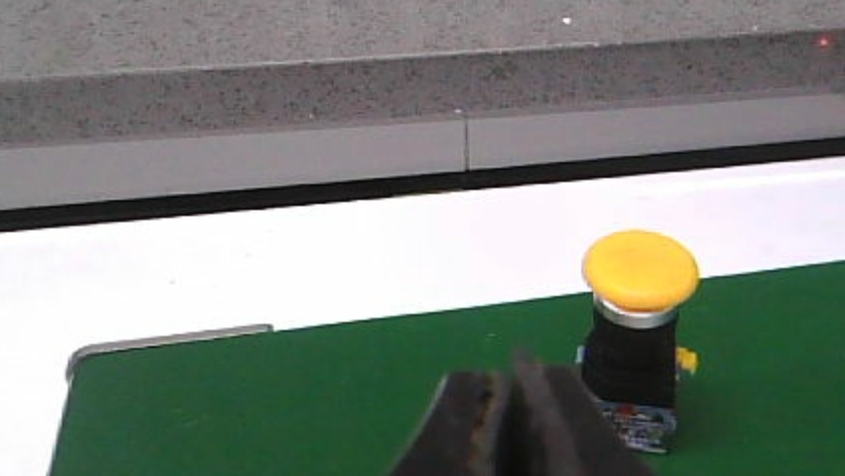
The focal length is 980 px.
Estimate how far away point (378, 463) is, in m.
0.34
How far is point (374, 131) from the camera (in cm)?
58.1
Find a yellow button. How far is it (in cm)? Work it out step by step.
Position in the image: (636, 271)
Edge pixels: (584, 271), (698, 271)
Apparent span = 698 - 584 = 114 px
Physical span: about 3.5 cm
Distance from the camera = focal length * physical span / apparent span = 980 * 3.5 / 114 = 30.1 cm
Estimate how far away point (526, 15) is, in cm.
58.8
